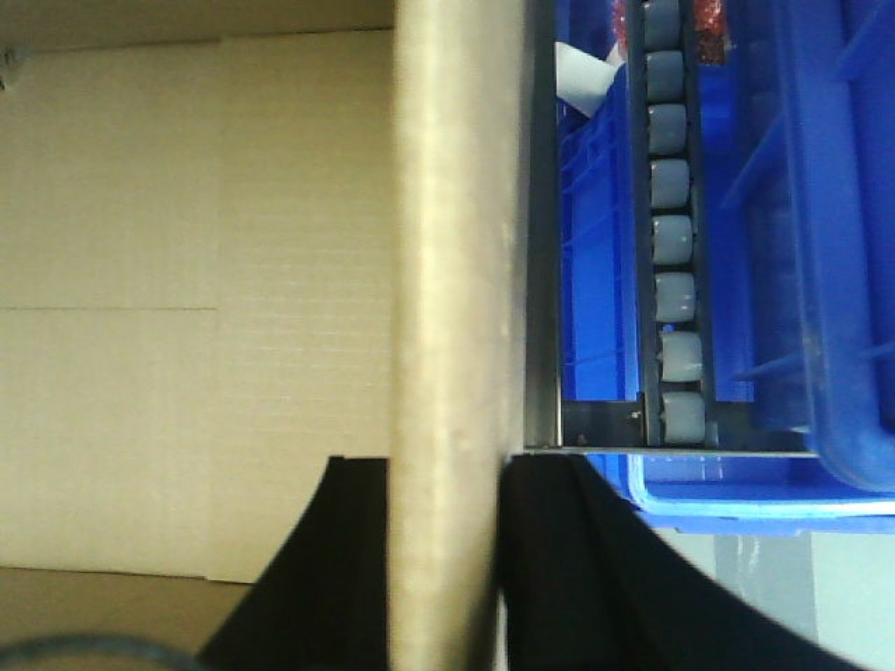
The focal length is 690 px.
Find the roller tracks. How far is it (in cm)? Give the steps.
Position in the image: (670, 238)
Opposite edges: (636, 225), (703, 222)
Size in pixels = sqrt((703 - 636)^2 + (225 - 222)^2) = 67 px
True size ≈ 4.0 cm
Distance = focal length * true size / size in pixels = 690 * 4.0 / 67 = 41.2 cm
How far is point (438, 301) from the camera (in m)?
0.074
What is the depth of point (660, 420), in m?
0.409
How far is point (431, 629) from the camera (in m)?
0.075
